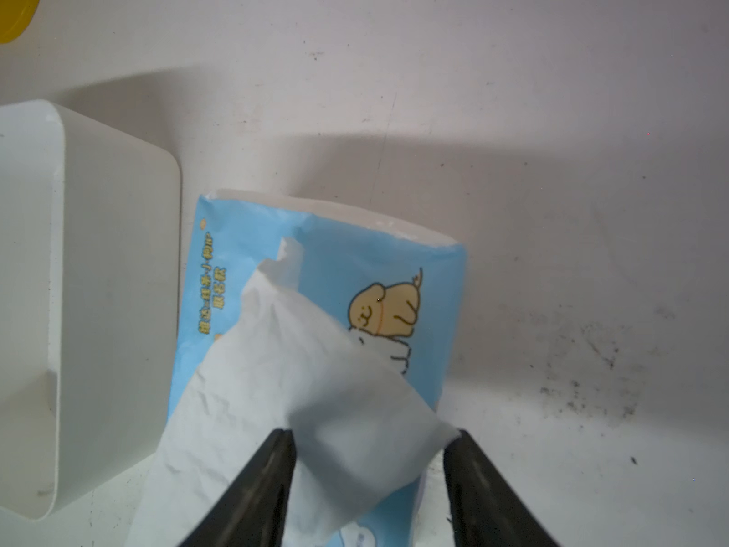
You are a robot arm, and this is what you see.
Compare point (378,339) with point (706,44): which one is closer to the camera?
point (378,339)
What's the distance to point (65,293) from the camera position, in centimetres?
13.2
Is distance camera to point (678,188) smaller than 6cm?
no
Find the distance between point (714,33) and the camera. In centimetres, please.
11.2
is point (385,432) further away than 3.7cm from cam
yes
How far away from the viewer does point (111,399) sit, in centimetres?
15.1
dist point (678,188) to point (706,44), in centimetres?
5.0
